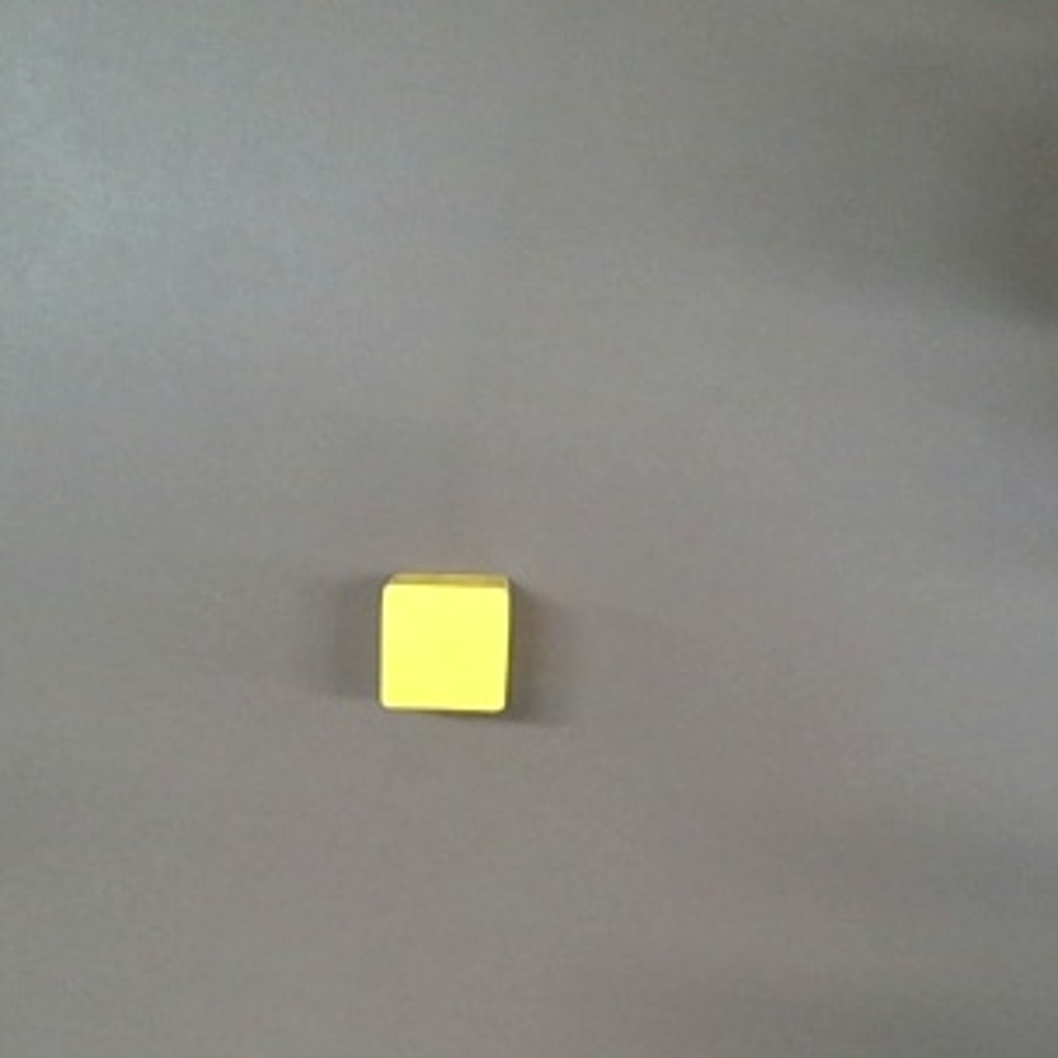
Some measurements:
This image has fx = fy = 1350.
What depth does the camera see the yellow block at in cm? 52.8 cm.
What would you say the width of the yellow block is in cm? 5.1 cm.
